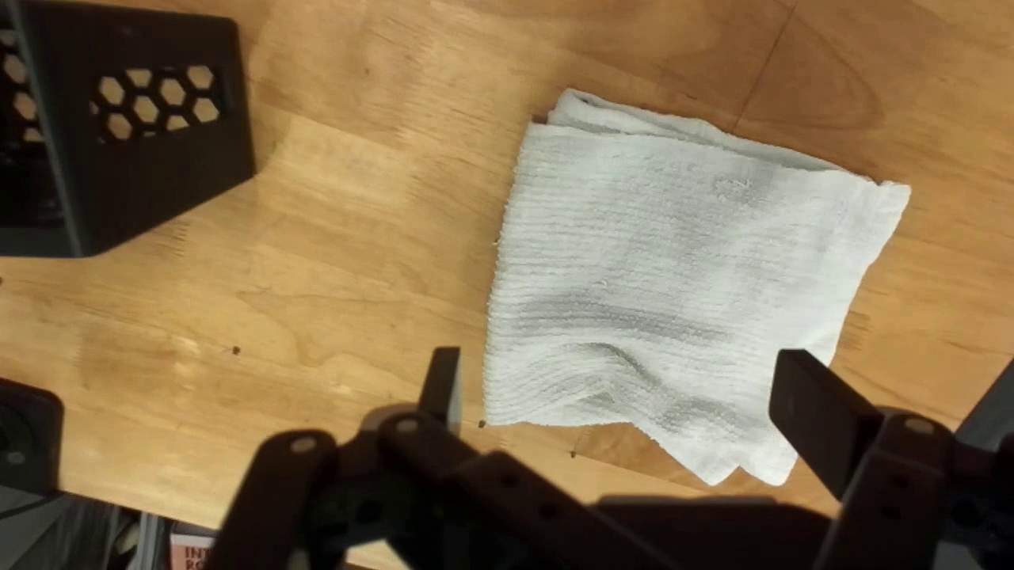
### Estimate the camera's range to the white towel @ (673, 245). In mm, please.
Somewhere near 333 millimeters.

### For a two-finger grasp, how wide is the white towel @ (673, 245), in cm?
About 21.3 centimeters across.

